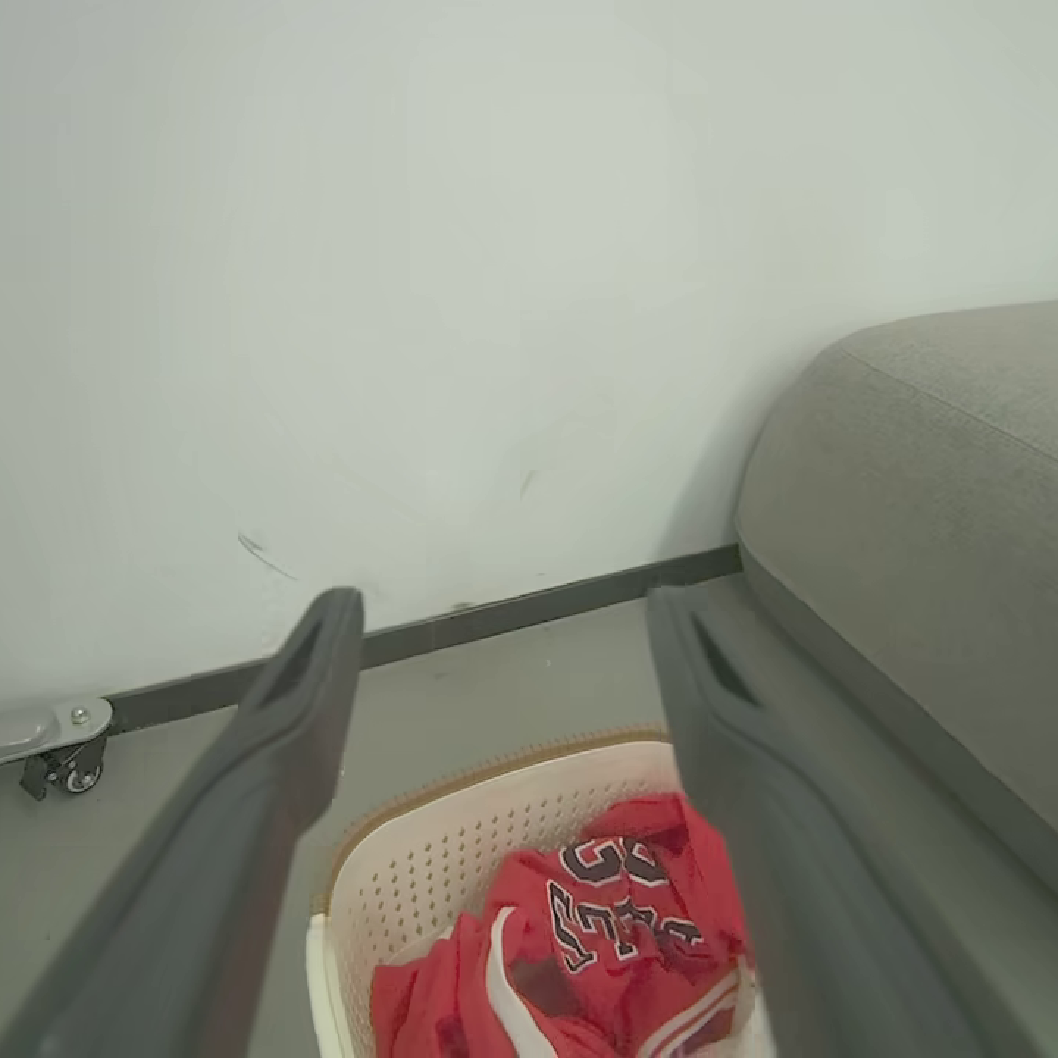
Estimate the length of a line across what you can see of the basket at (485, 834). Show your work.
True span ≈ 22.5 cm
Opposite edges: (309, 990), (602, 732)
Apparent span = √((602 − 309)² + (990 − 732)²) = 390 px
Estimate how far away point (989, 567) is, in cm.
50.2
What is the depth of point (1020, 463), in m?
0.491
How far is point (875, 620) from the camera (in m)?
0.601
